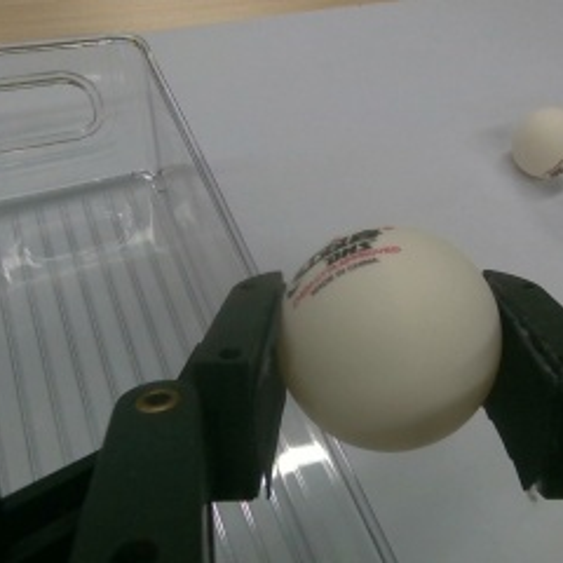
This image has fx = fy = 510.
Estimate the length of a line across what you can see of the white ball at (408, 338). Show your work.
Actual size ≈ 3.5 cm
Edges: (280, 338), (500, 338)
Size in the image = 500 − 280 = 220 px
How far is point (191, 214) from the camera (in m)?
0.248
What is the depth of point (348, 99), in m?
0.315
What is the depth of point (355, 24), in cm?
36.1
